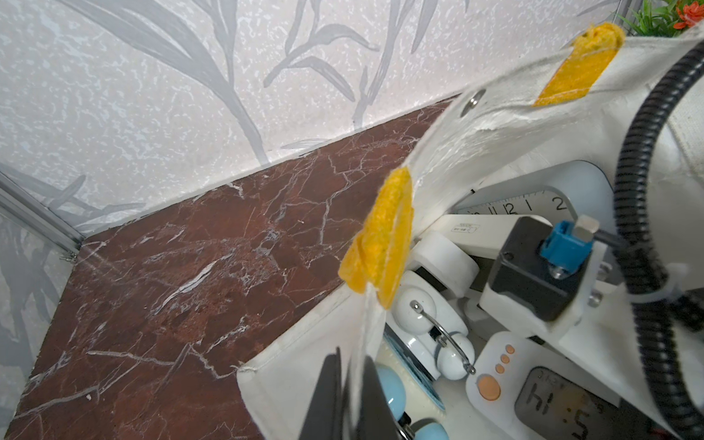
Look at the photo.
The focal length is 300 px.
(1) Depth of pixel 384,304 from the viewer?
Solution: 9.1 cm
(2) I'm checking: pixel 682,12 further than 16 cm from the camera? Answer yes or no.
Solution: yes
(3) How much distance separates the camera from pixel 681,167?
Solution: 18.0 cm
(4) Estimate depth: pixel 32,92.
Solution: 42.2 cm
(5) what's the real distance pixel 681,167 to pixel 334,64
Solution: 47.5 cm
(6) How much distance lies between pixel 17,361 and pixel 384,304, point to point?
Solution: 64.4 cm
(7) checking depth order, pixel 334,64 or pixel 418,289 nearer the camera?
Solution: pixel 418,289
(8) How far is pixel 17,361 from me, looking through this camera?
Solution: 45.8 cm
